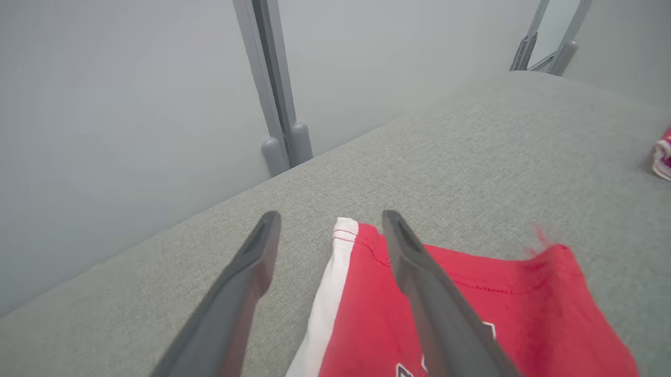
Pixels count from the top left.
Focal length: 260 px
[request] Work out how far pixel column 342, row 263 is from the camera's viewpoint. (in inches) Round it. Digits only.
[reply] 6
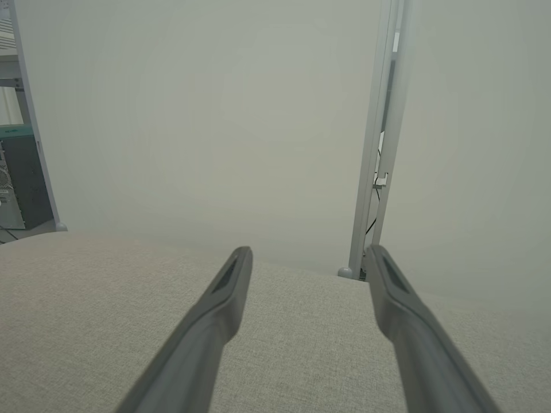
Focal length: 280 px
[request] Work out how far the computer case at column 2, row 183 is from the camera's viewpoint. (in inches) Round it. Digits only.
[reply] 51
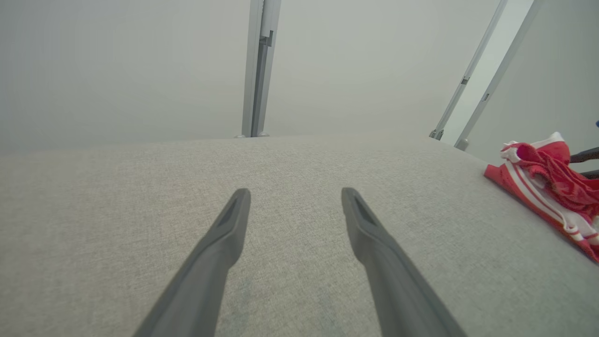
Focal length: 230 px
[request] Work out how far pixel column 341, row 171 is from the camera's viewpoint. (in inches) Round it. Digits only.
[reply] 11
